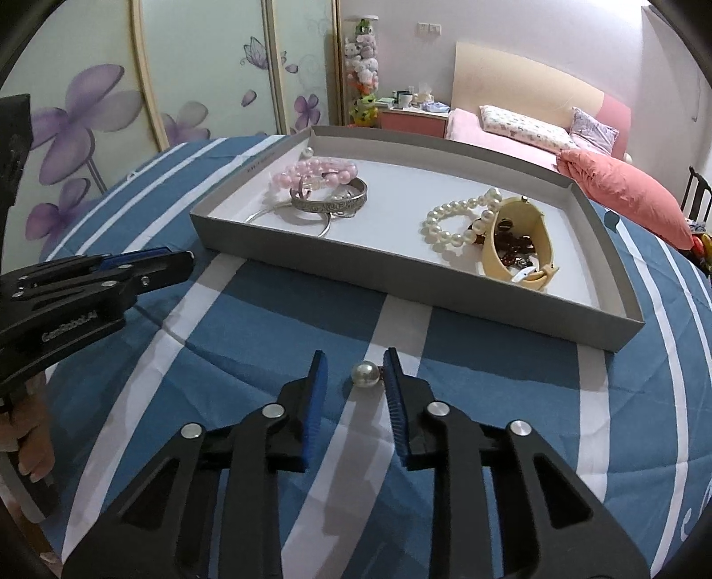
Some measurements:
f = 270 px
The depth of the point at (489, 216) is 164 mm.
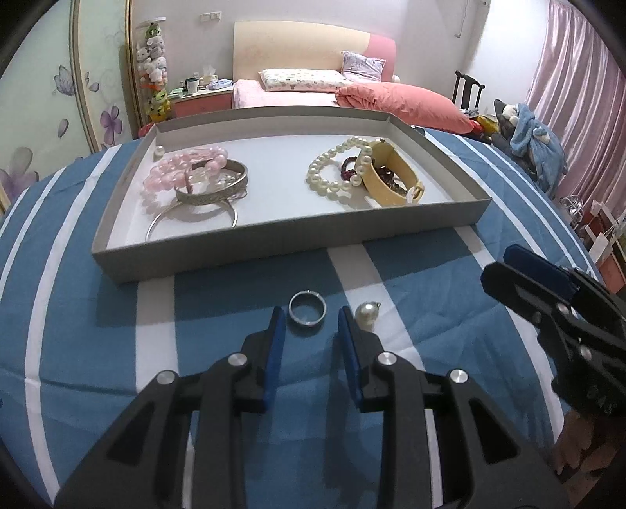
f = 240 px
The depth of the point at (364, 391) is 67 mm.
